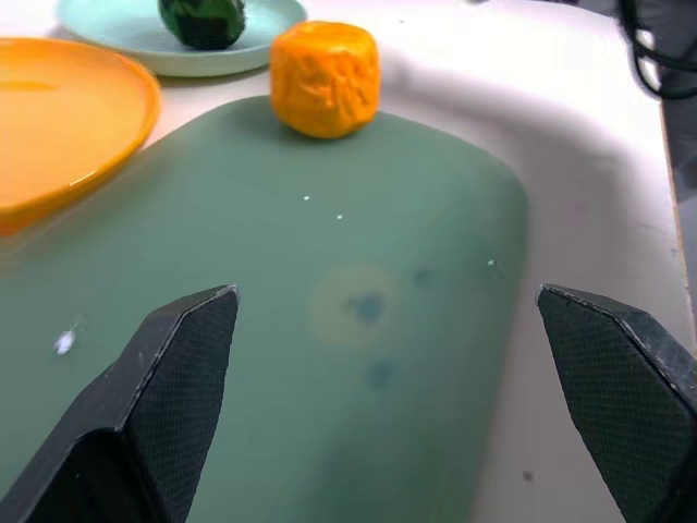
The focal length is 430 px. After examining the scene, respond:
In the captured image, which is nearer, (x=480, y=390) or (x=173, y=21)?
(x=480, y=390)

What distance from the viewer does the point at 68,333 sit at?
162 millimetres

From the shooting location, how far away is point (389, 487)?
0.134m

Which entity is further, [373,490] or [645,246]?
[645,246]

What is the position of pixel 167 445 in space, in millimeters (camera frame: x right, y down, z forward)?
(-28, 28, 65)

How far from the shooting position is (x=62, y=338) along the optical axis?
16.0cm

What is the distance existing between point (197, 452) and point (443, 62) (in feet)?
1.285

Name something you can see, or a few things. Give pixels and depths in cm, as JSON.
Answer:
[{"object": "mint plate", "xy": [261, 24], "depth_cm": 39.3}, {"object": "dark green ball", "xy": [204, 20], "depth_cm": 31.4}]

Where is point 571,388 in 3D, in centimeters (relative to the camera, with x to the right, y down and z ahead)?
(4.6, 2.6, 8.7)

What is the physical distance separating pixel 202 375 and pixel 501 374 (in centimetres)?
12.5

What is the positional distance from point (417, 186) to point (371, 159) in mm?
35

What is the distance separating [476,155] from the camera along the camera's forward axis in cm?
27.7

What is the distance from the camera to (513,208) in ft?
0.797

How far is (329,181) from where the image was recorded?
0.793 feet

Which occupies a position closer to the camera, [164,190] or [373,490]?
[373,490]

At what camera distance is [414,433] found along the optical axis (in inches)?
5.79

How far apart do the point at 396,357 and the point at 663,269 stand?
0.159 meters

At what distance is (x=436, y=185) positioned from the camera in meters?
0.249
